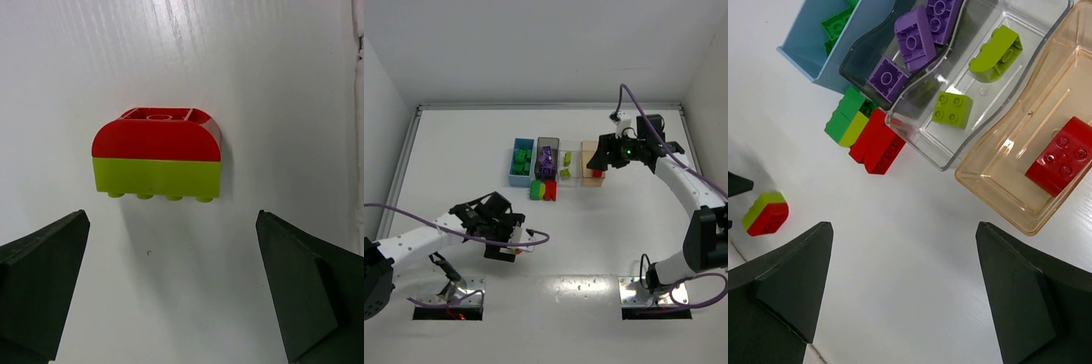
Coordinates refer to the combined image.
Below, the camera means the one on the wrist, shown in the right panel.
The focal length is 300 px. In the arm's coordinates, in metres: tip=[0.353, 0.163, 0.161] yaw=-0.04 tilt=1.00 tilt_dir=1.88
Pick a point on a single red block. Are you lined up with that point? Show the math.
Single red block: pixel (1065, 155)
Going straight down, the gripper lands at: (984, 214)
Error right in the image: about 0.075 m
Error up in the image: about 0.049 m
Image right, in the arm's axes = (cos(yaw), sin(yaw)) = (cos(-0.04), sin(-0.04)) = (0.999, -0.040)
Image up, in the arm's axes = (-sin(yaw), cos(yaw)) = (0.040, 0.999)
Move = error right * image right + error up * image up = 0.075 * (0.999, -0.040) + 0.049 * (0.040, 0.999) = (0.077, 0.046) m
Target = tip + move = (0.353, 0.163) + (0.077, 0.046) = (0.430, 0.209) m
Length of the move = sqrt(0.077^2 + 0.046^2) = 0.090 m
Lined up (within 0.02 m)? 0.090 >= 0.02, so no
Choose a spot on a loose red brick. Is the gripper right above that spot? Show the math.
Loose red brick: pixel (877, 144)
Going straight down, the gripper lands at: (984, 214)
Error right in the image: about -0.107 m
Error up in the image: about 0.076 m
Image right, in the arm's axes = (cos(yaw), sin(yaw)) = (cos(-0.04), sin(-0.04)) = (0.999, -0.040)
Image up, in the arm's axes = (-sin(yaw), cos(yaw)) = (0.040, 0.999)
Move = error right * image right + error up * image up = -0.107 * (0.999, -0.040) + 0.076 * (0.040, 0.999) = (-0.104, 0.080) m
Target = tip + move = (0.353, 0.163) + (-0.104, 0.080) = (0.249, 0.243) m
Length of the move = sqrt((-0.104)^2 + 0.080^2) = 0.131 m
Lined up (within 0.02 m)? 0.131 >= 0.02, so no
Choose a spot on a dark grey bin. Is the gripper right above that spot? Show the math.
Dark grey bin: pixel (860, 61)
Going straight down, the gripper lands at: (984, 214)
Error right in the image: about -0.122 m
Error up in the image: about 0.168 m
Image right, in the arm's axes = (cos(yaw), sin(yaw)) = (cos(-0.04), sin(-0.04)) = (0.999, -0.040)
Image up, in the arm's axes = (-sin(yaw), cos(yaw)) = (0.040, 0.999)
Move = error right * image right + error up * image up = -0.122 * (0.999, -0.040) + 0.168 * (0.040, 0.999) = (-0.115, 0.173) m
Target = tip + move = (0.353, 0.163) + (-0.115, 0.173) = (0.238, 0.336) m
Length of the move = sqrt((-0.115)^2 + 0.173^2) = 0.208 m
Lined up (within 0.02 m)? 0.208 >= 0.02, so no
